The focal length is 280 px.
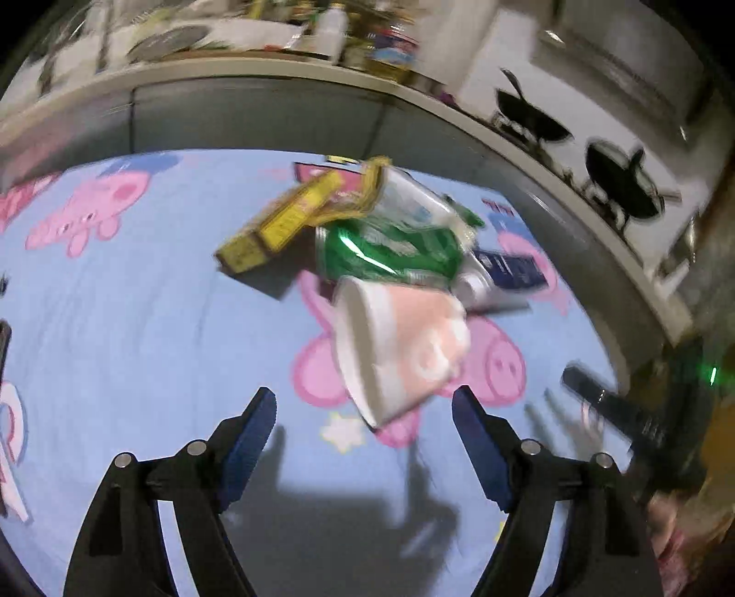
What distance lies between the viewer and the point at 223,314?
0.188 meters

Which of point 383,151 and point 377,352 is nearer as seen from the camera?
point 377,352

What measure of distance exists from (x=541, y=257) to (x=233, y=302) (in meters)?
0.493

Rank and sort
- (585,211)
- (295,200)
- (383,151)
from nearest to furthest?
(295,200), (585,211), (383,151)

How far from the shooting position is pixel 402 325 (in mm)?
172

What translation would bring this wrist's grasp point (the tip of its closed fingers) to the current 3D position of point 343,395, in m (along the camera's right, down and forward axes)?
(-0.014, 0.019, 0.056)

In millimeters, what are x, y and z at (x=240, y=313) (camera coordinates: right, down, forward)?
(-90, -2, 194)

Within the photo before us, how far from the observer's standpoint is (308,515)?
0.447 ft

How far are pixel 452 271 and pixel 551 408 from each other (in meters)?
0.196

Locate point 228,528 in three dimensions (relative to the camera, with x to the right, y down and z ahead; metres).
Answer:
(-0.078, 0.122, 0.114)

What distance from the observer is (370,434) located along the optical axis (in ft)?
0.583

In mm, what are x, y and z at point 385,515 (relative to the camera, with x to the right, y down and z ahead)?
(14, 129, 149)

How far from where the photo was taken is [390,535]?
0.142 metres

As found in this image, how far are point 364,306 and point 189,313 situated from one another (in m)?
0.129

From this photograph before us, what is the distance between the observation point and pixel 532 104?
0.769m

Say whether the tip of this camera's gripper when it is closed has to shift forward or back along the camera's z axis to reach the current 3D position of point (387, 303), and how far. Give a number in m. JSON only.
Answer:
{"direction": "forward", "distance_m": 0.038}

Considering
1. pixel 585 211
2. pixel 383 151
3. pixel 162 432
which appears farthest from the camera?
pixel 383 151

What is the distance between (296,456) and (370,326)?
0.303 ft

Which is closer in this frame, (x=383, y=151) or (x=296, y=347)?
(x=296, y=347)

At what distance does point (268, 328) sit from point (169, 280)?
95 mm

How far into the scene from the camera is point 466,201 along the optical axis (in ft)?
1.465

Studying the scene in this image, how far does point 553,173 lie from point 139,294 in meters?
0.878

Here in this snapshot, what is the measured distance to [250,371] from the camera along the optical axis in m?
0.174

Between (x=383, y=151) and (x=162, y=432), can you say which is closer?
(x=162, y=432)

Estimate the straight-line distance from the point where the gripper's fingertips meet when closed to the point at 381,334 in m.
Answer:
0.042

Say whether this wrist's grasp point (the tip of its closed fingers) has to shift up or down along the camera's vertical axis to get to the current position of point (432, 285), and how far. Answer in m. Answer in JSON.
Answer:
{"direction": "up", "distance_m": 0.057}

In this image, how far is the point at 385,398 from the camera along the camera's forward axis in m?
0.167
